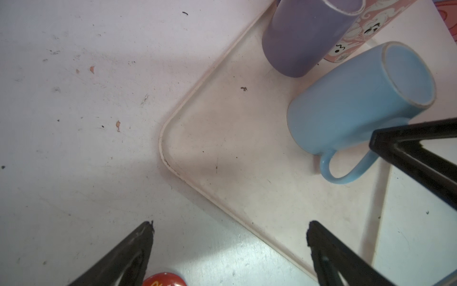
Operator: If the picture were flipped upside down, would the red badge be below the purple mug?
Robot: No.
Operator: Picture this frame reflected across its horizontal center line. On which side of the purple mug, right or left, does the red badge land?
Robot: Left.
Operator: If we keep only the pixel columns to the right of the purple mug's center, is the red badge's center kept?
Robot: No.
